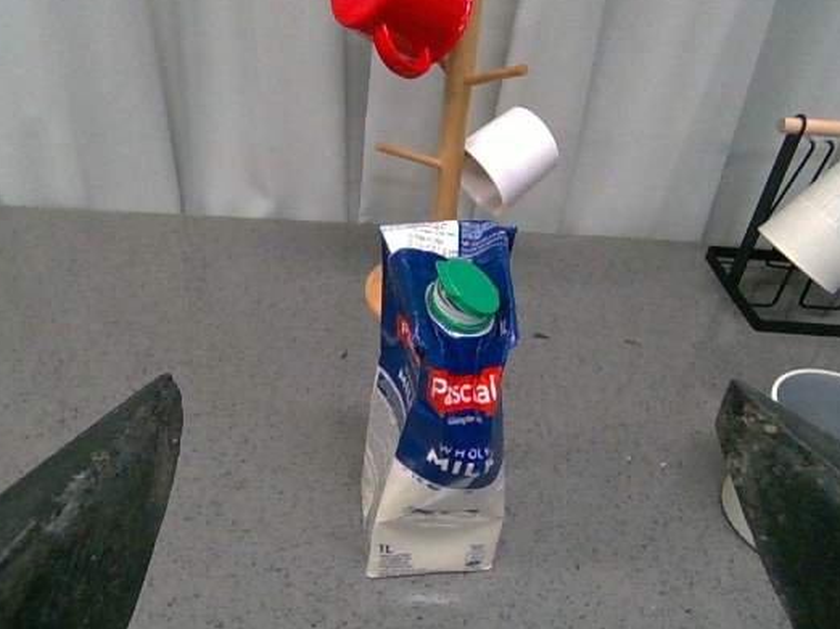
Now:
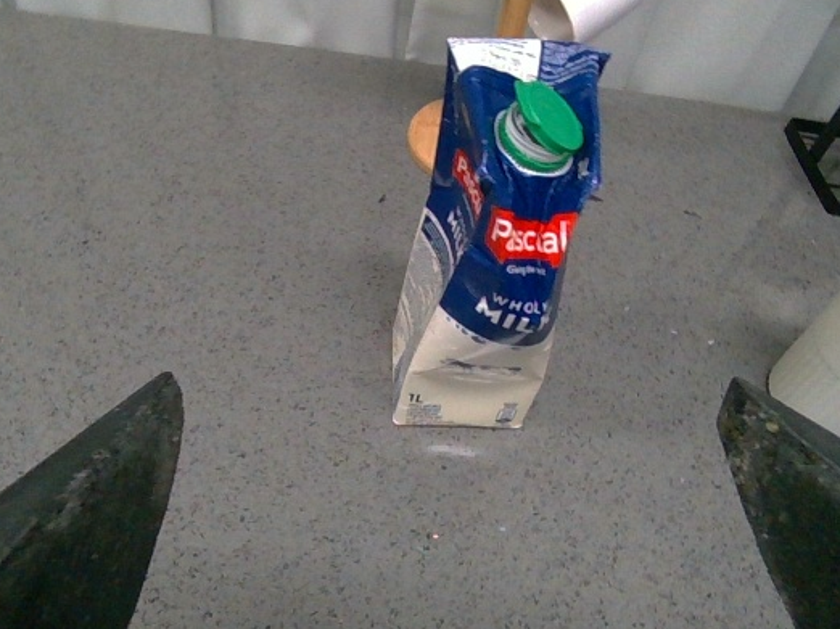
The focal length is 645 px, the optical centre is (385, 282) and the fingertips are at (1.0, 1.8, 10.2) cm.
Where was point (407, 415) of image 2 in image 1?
[380, 567]
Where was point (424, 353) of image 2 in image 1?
[387, 503]
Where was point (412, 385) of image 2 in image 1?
[380, 535]
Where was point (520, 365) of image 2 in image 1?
[477, 507]
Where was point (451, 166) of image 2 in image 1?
[396, 329]
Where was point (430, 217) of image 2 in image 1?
[383, 375]
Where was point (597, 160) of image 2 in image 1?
[514, 319]
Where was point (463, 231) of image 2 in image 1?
[411, 387]
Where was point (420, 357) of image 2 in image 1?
[384, 508]
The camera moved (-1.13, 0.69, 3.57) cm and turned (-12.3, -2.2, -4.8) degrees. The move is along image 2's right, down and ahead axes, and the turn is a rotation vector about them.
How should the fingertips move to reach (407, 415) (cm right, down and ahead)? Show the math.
Same point in image 1: (380, 567)
Lens distortion: small, but the point shifts too little to triangulate reliably
Depth ≈ 35.2 cm
Right of the camera = (x - centre x) * depth / focal length = (407 - 385) * 35.2 / 645 = 1.2 cm
Down from the camera = (y - centre y) * depth / focal length = (415 - 282) * 35.2 / 645 = 7.3 cm
Offset = (right, down, depth) - fingertips = (1.2, 7.3, 35.2) - (1.0, 1.8, 10.2) = (0.2, 5.5, 25.0) cm
Would closing now pinch that exact spot? no
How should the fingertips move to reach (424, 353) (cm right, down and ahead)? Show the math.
Same point in image 1: (387, 503)
Lens distortion: small
Corrected for the turn = (387, 503) rotated by (12.3, 2.2, 4.8) degrees = (399, 357)
Disparity in x = 399 - 424 = -25 px
Pixels from centre = 399 - 385 = 14 px
Depth = (focal length * move right - pixels from centre * move ahead) / disparity = (645 * (-1.13) - 14 * 3.57) / (-25) = (-728.85 - 49.98) / (-25) = -778.83 / (-25) = 31.2 cm
Right of the camera = (x - centre x) * depth / focal length = (424 - 385) * 31.2 / 645 = 1.9 cm
Down from the camera = (y - centre y) * depth / focal length = (353 - 282) * 31.2 / 645 = 3.4 cm
Offset = (right, down, depth) - fingertips = (1.9, 3.4, 31.2) - (1.0, 1.8, 10.2) = (0.9, 1.6, 21.0) cm
Would closing now pinch that exact spot? no
